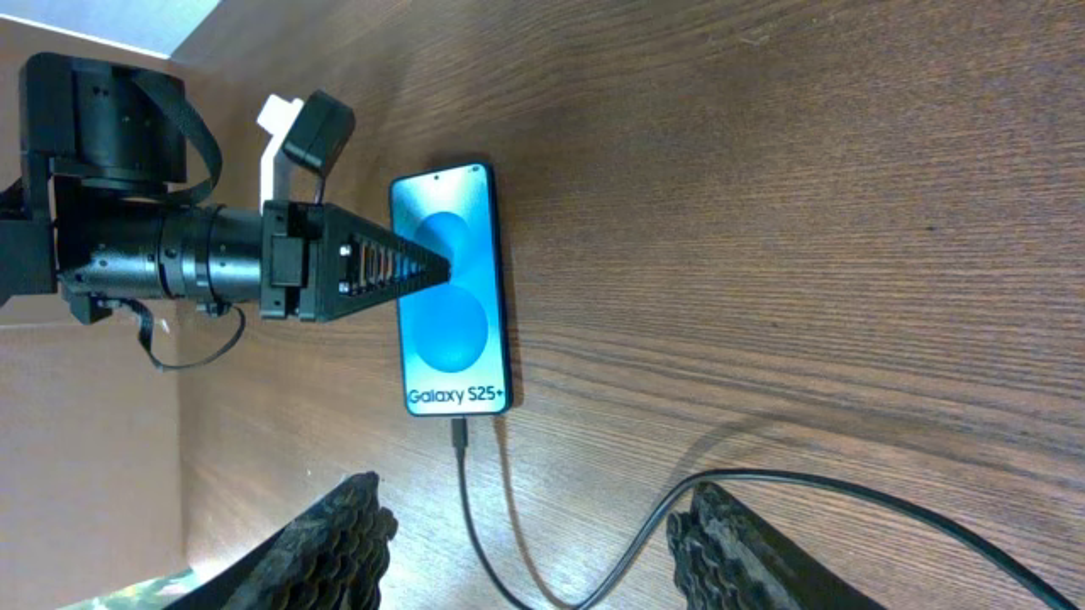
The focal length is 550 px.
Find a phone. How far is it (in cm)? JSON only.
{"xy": [453, 341], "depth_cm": 35.4}
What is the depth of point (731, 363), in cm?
24.6
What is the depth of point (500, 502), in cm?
35.4
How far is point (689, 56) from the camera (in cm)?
25.7
